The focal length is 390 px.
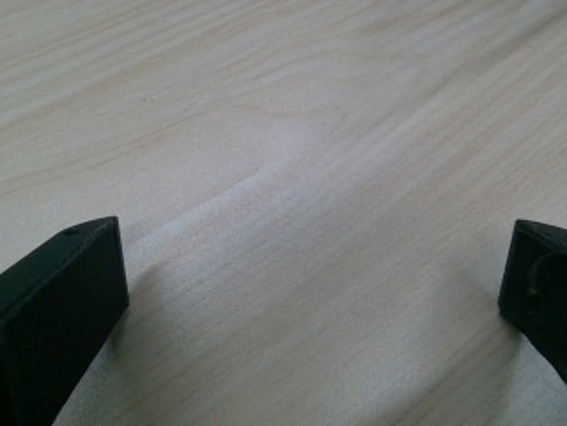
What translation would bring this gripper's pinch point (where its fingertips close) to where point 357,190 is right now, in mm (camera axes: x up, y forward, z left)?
(14, 0, -14)

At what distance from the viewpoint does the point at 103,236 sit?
0.249 ft

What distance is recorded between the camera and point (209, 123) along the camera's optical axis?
0.125 meters

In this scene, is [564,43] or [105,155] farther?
[564,43]

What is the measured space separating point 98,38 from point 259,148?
0.079 meters

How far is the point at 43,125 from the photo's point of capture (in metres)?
0.124

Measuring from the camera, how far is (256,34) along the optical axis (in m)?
0.142

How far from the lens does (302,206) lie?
112 millimetres

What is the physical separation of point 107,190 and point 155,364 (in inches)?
2.07

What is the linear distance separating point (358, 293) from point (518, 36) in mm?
117

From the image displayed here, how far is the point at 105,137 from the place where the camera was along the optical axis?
122 mm

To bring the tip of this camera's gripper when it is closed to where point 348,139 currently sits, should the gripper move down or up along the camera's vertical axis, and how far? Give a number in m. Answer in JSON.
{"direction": "up", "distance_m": 0.031}

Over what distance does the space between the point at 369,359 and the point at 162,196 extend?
2.85 inches

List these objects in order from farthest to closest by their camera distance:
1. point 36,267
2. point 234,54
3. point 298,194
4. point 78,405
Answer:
point 234,54, point 298,194, point 78,405, point 36,267

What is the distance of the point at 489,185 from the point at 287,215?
61mm

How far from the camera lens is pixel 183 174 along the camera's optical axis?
0.116m

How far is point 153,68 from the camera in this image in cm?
13.5

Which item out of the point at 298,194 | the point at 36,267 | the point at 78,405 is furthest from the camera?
the point at 298,194

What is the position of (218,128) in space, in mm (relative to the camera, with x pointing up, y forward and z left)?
(27, 124, 21)

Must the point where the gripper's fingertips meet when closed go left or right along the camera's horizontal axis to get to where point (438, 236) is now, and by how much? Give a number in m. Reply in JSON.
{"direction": "right", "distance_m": 0.035}

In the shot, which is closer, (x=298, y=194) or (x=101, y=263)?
(x=101, y=263)

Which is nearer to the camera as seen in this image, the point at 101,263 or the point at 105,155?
the point at 101,263

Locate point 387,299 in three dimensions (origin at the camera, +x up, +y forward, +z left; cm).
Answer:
(-2.2, 10.1, -2.7)

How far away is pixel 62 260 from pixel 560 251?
0.088 m

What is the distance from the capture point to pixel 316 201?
11.2cm

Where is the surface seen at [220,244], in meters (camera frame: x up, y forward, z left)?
(-0.009, 0.107, 0.018)

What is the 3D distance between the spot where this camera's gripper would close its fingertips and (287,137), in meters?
0.033
